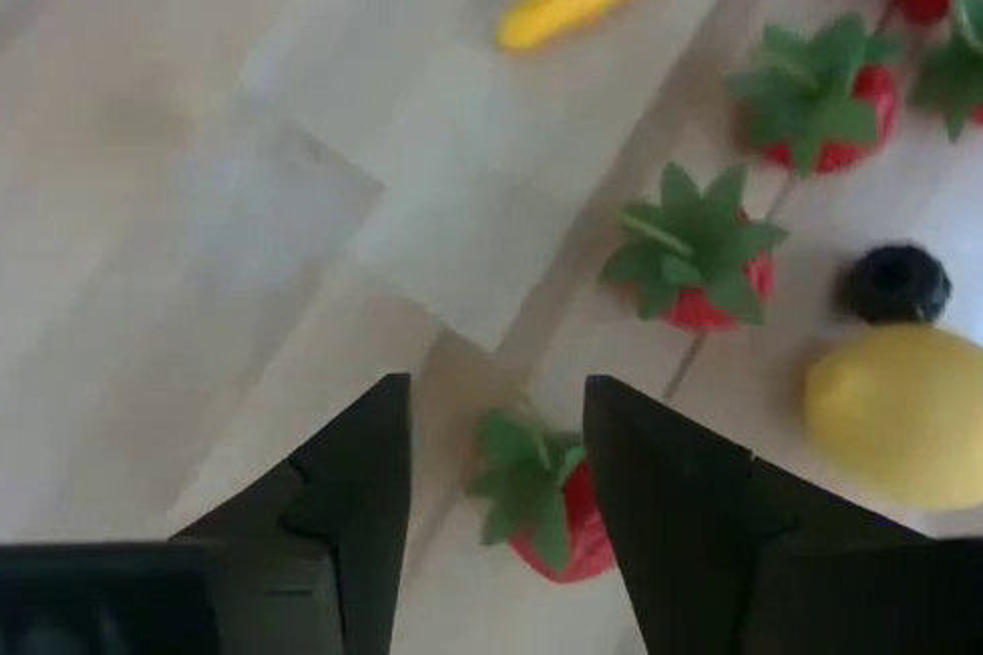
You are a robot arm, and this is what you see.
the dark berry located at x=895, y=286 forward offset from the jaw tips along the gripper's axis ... 6.1 centimetres
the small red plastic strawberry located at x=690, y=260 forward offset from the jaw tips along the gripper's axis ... 4.2 centimetres
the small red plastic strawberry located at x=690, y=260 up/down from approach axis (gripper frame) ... 1.2 centimetres up
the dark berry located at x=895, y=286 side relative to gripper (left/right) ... right
